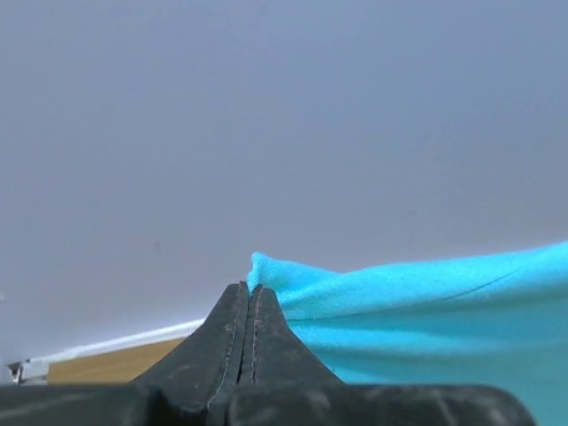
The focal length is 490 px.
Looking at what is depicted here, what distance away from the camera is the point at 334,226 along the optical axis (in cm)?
56.7

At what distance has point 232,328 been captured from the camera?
10.5cm

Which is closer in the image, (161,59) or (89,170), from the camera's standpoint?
(161,59)

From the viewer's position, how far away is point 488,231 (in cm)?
63.7

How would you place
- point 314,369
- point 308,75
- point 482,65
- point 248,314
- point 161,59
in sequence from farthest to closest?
point 482,65, point 308,75, point 161,59, point 248,314, point 314,369

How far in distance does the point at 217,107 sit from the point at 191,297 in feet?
0.789

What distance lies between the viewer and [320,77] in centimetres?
45.6

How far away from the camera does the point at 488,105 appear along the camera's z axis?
0.519 m

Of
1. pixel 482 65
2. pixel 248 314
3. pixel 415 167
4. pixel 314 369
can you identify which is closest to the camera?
pixel 314 369

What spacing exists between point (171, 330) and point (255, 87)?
0.317 m

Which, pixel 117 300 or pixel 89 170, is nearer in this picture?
pixel 89 170

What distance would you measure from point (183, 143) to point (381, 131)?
200 mm

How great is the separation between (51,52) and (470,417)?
1.410 feet

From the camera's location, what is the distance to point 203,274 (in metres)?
0.563

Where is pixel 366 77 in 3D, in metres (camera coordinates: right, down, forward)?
(0.077, -0.126, 0.467)

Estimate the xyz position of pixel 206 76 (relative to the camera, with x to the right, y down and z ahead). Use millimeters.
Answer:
(-68, -118, 429)

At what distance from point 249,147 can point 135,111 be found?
4.42 inches

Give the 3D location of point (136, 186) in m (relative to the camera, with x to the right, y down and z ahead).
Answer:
(-0.144, -0.026, 0.475)

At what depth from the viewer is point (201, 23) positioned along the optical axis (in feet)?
1.321

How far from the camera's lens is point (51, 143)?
1.409 ft

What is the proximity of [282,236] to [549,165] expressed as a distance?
33.4cm

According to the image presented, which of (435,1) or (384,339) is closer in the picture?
(384,339)

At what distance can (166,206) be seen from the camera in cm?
49.7
